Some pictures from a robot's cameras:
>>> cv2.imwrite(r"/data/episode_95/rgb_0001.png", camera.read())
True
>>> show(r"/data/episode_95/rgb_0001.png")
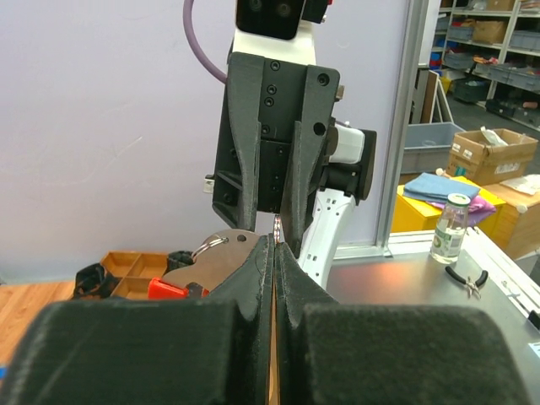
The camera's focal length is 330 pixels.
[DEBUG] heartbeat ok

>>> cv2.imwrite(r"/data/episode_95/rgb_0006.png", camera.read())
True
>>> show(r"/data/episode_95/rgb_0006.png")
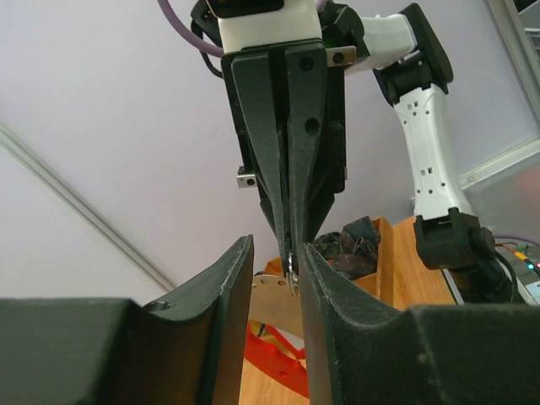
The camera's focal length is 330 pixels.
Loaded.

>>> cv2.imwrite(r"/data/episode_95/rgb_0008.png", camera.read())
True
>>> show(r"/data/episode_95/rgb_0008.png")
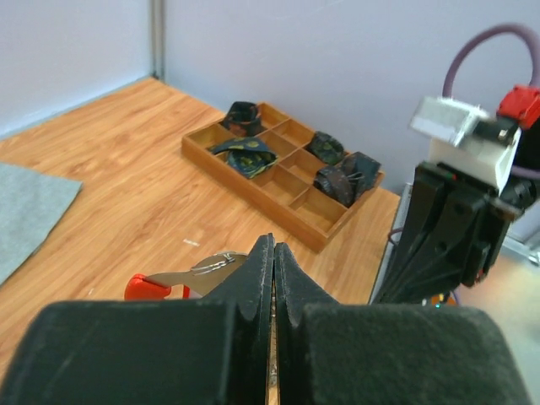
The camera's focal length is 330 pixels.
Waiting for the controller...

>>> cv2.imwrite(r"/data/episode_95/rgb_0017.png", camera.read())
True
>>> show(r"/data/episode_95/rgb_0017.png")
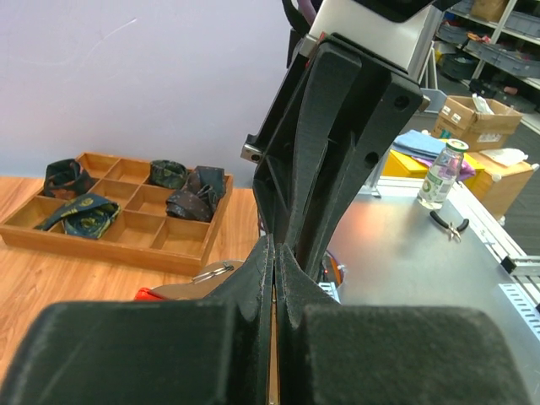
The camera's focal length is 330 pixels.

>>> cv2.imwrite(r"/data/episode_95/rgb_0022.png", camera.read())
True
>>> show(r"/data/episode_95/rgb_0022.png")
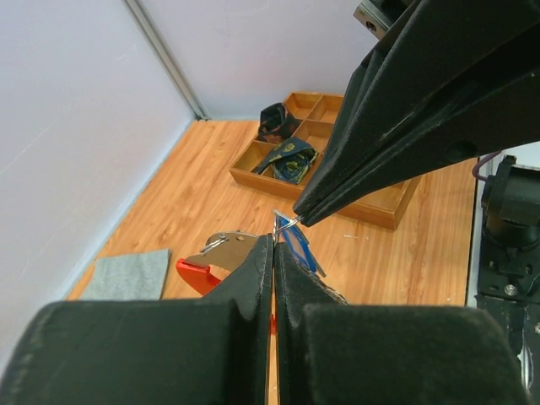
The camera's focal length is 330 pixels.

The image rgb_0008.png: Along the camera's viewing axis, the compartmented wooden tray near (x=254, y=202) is 0.61 m out.
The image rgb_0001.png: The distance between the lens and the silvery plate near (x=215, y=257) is 0.16 m.
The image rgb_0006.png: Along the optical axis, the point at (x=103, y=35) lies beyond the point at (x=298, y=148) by 0.50 m.
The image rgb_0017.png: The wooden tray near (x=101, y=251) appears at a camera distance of 0.55 m.
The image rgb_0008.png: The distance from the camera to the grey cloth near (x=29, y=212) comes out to 0.49 m.
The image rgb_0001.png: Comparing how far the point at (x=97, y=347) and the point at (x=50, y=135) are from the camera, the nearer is the point at (x=97, y=347).
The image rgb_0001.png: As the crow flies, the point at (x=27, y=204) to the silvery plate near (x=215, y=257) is 0.81 m.
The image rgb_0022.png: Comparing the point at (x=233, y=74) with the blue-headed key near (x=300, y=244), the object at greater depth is the point at (x=233, y=74).
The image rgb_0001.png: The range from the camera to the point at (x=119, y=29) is 0.60 m.
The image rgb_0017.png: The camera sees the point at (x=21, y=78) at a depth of 0.65 m.
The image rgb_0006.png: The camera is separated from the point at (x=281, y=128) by 0.18 m.
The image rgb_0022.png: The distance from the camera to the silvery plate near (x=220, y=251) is 0.16 m.
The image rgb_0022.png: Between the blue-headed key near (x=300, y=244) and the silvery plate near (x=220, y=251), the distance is 0.04 m.
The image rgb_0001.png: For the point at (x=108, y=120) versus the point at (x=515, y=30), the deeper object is the point at (x=515, y=30).
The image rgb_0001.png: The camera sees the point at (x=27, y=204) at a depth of 0.76 m.
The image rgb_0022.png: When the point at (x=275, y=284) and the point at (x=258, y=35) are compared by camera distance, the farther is the point at (x=258, y=35).
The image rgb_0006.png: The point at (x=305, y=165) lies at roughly 0.18 m from the camera.
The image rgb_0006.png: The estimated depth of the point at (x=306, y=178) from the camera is 0.18 m.
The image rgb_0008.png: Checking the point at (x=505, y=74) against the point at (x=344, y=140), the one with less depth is the point at (x=505, y=74).
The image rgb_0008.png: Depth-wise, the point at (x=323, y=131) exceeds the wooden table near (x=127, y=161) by 0.17 m.
